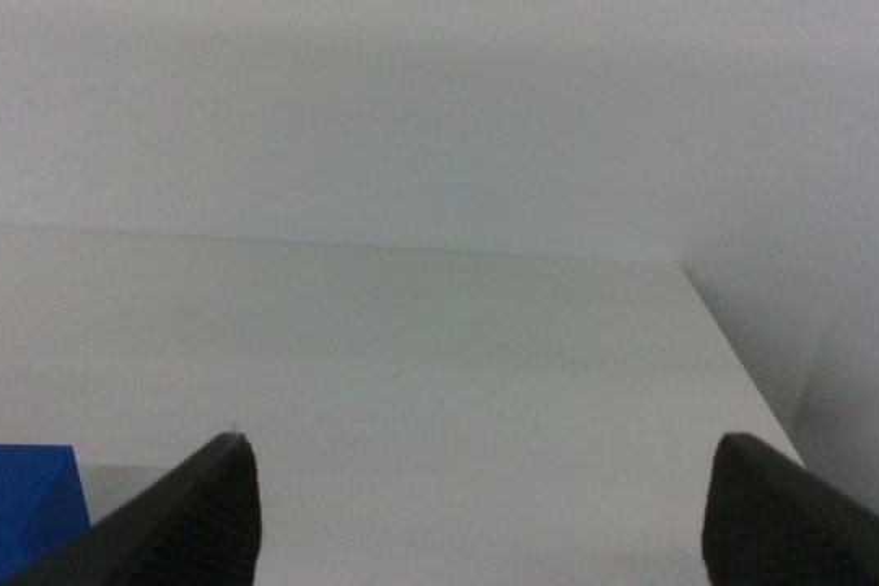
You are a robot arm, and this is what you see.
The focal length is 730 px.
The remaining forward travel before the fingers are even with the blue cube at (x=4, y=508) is 130 millimeters.
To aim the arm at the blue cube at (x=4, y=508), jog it 171 millimeters to the left and 99 millimeters down.
